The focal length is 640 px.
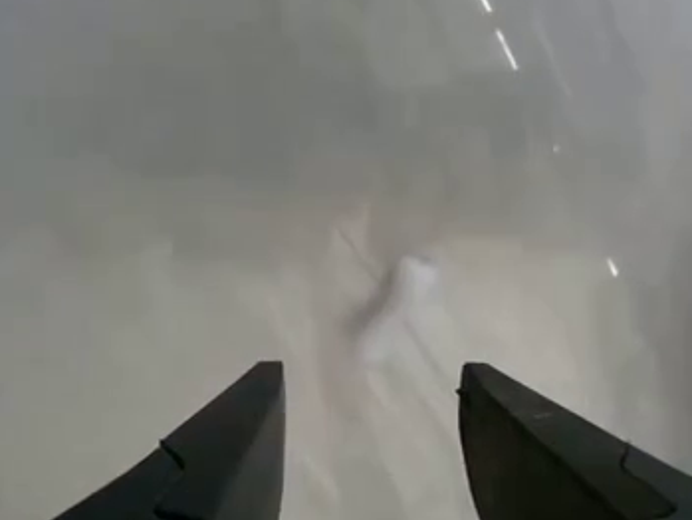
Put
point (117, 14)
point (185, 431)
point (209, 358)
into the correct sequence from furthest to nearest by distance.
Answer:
point (209, 358)
point (117, 14)
point (185, 431)

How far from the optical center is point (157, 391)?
144mm

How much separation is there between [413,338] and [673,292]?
59mm

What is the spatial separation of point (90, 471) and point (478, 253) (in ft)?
0.340

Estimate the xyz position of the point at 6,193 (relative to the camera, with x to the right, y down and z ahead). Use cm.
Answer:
(-6.6, -1.3, 12.5)

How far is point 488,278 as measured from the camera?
141 mm

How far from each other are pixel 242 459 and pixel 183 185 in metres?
0.071

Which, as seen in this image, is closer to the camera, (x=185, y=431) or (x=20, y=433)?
(x=185, y=431)

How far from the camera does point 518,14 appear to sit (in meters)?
0.121

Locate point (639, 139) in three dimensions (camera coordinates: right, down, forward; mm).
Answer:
(59, -24, 132)

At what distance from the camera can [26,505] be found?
0.152 meters

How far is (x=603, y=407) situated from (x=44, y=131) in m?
0.137

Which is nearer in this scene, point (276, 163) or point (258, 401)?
point (258, 401)

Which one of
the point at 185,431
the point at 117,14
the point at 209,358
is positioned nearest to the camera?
the point at 185,431

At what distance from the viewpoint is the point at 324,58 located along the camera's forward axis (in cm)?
12.1

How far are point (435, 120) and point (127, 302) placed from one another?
0.240 ft

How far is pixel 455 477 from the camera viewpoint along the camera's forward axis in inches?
6.29

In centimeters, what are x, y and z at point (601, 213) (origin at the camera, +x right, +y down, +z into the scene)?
(5.3, -1.0, 13.7)

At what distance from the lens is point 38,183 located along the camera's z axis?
12.5cm

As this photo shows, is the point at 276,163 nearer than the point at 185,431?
No

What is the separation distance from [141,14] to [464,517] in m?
0.138

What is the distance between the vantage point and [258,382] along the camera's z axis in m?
0.096

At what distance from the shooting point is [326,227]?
0.133 metres
